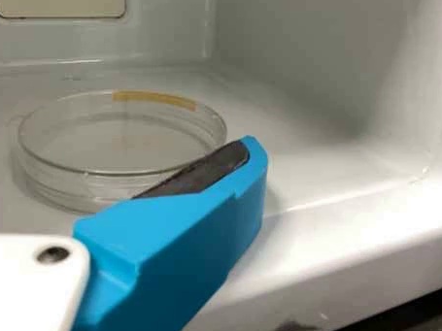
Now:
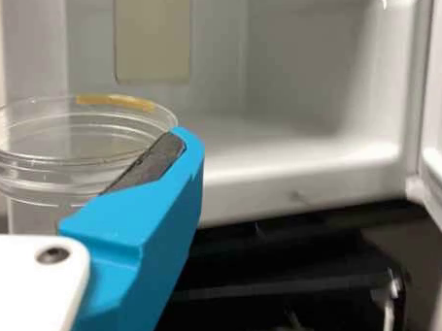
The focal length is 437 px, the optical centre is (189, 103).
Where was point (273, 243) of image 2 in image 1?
out of view
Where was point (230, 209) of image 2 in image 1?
out of view
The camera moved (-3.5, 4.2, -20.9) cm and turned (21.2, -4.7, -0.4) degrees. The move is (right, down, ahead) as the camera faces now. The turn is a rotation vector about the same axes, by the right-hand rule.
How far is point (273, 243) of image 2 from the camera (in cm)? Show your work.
In image 1: out of view, so can't triangulate
Depth ≈ 30.6 cm
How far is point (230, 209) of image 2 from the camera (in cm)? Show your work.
In image 1: out of view, so can't triangulate
Depth ≈ 30.1 cm
